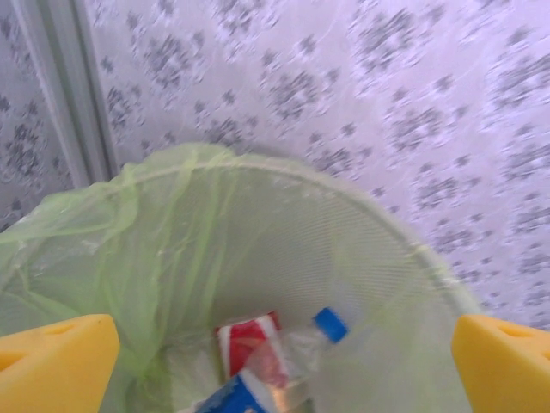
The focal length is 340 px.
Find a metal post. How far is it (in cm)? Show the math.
Pixel: (73, 95)
Edges: (45, 95), (98, 77)
Size in the image = √((98 − 45)² + (95 − 77)²) = 56 px
Real size ≈ 4.7 cm
Distance from the camera = focal length × real size ÷ size in the image = 340 × 4.7 ÷ 56 = 28.5 cm
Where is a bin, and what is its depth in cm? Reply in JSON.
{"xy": [360, 232], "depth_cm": 25.1}
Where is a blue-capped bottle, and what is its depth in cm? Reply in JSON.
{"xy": [300, 349], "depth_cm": 29.7}
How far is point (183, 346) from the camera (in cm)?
39.1
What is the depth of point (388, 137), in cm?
31.9
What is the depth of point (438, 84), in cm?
27.7
